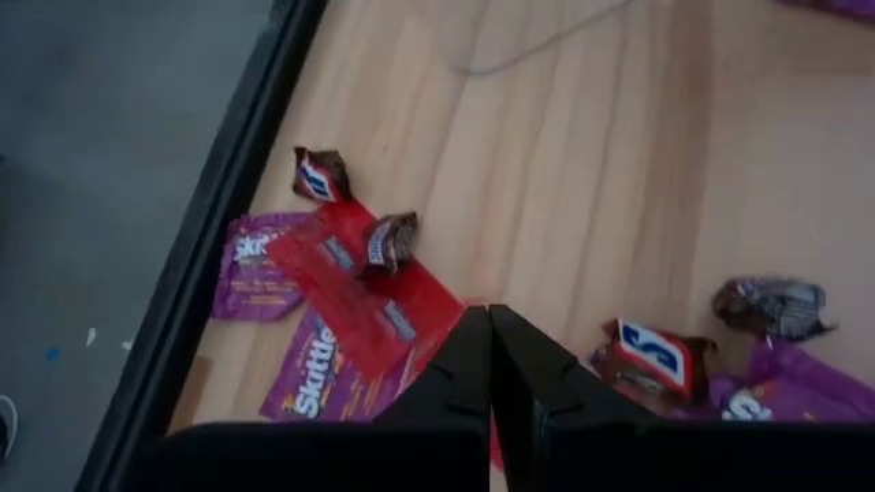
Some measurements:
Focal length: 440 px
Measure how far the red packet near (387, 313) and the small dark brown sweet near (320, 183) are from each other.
Roughly 0.094m

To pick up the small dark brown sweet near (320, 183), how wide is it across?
Roughly 0.034m

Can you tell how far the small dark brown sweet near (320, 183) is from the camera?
Roughly 0.276m

